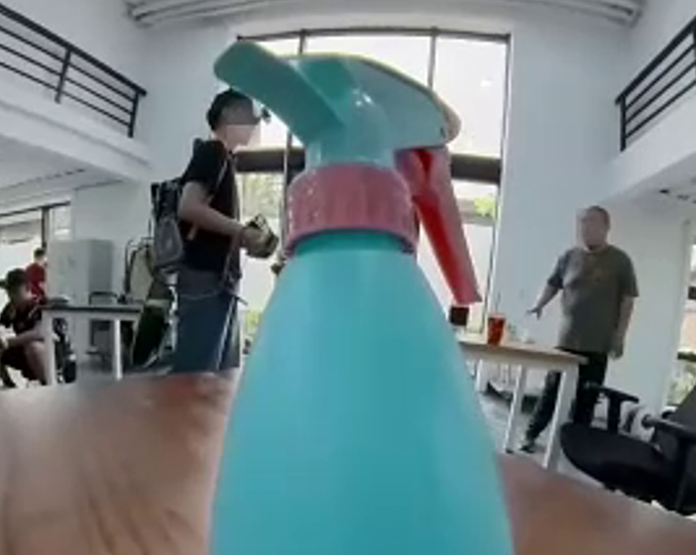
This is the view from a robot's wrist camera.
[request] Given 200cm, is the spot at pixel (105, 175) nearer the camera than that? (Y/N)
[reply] N
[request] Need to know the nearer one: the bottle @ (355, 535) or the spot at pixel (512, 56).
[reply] the bottle @ (355, 535)
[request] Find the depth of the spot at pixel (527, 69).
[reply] 445.9cm
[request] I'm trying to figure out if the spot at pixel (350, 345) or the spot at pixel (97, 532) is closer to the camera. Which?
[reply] the spot at pixel (350, 345)
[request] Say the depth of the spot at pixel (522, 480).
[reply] 26.4cm
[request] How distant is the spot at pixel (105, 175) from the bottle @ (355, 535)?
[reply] 605.1cm
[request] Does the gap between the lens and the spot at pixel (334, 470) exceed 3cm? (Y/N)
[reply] Y
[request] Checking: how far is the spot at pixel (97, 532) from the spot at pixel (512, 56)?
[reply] 557.0cm
